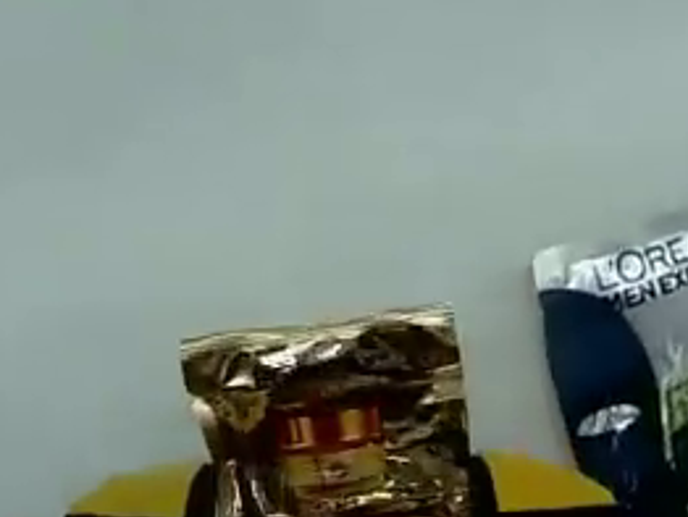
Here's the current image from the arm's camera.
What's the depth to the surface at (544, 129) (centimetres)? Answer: 19.0 centimetres.
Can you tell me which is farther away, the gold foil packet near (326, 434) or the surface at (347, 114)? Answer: The surface at (347, 114).
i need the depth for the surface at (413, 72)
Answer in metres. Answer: 0.190 metres.
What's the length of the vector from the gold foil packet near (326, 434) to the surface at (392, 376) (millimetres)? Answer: 18 millimetres.
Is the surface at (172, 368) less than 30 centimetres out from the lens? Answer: Yes.
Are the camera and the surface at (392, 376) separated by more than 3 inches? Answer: Yes.
